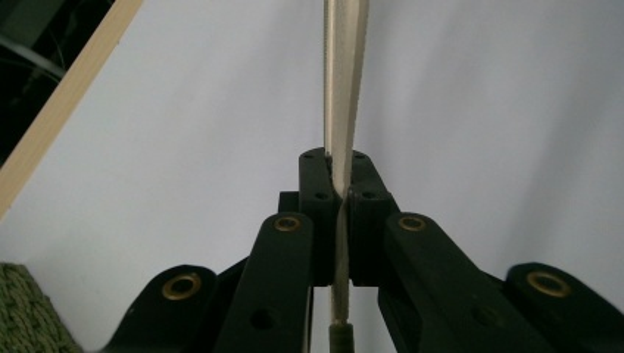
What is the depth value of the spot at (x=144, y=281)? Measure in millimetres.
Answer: 227 millimetres
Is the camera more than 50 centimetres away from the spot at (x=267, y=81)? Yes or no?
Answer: no
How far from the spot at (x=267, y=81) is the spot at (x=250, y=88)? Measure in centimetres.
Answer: 1.5 centimetres
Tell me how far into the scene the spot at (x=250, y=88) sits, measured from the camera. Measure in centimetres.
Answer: 24.9 centimetres
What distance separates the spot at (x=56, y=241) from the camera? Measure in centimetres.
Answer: 27.4 centimetres
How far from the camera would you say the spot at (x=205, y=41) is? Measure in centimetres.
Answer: 28.6 centimetres
